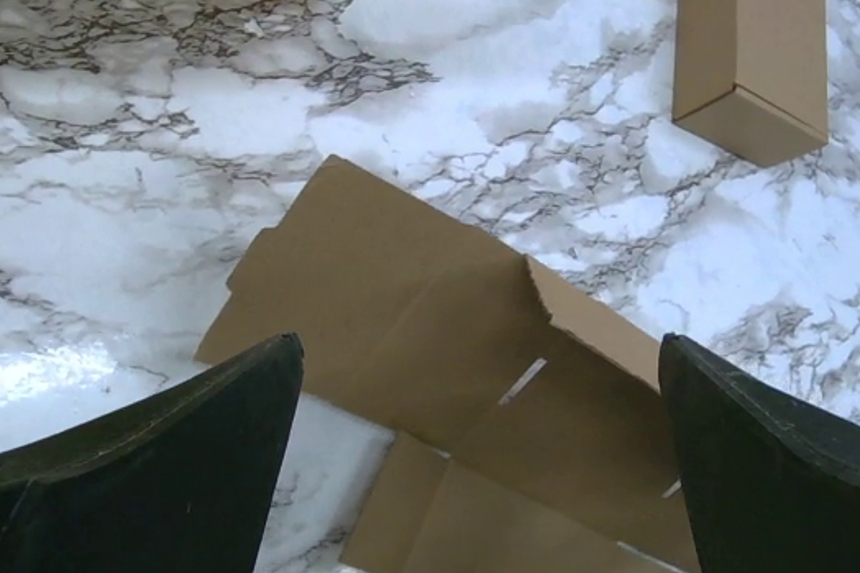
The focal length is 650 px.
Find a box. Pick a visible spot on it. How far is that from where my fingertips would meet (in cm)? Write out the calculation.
Where the fingertips would meet: pixel (477, 351), depth ≈ 14.9 cm
Box: pixel (750, 25), depth ≈ 39.7 cm
Forward = object depth − fingertip depth = 39.7 − 14.9 = 24.8 cm
Right of the fingertips ≈ 15.9 cm
Down from the fingertips ≈ -17.1 cm
Straight-line distance = √(forward² + right² + down²) = √(24.8² + 15.9² + (-17.1)²) = 34.1 cm
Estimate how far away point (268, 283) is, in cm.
23.4
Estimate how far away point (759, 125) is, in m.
0.406
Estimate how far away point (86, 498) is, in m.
0.075
